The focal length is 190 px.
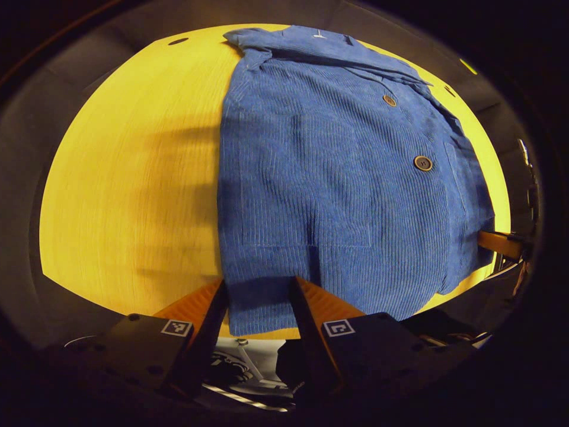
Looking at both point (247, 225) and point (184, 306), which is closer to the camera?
point (184, 306)

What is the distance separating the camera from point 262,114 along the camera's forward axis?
0.157m

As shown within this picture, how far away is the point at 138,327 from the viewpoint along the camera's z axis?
54 mm

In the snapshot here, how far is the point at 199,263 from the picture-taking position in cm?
14.0

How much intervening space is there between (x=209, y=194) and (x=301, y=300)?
4.59 inches

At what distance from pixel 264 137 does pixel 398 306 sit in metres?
0.224

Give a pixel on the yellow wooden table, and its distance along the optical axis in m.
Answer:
[133,178], 0.143 m

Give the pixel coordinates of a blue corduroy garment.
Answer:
(341, 178)

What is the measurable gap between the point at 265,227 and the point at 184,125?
0.468ft

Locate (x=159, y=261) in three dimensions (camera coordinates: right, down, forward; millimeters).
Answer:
(-110, 48, 137)

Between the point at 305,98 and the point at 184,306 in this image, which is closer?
the point at 184,306

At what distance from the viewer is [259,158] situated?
0.494 feet

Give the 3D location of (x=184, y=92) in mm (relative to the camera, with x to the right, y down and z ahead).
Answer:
(-112, -167, 159)

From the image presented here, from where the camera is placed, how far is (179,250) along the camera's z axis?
140 millimetres

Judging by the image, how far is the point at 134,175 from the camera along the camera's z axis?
143 mm

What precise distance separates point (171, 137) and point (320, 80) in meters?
0.179

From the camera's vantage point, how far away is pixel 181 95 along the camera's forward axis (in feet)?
0.520

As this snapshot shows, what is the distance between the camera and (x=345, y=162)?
161mm
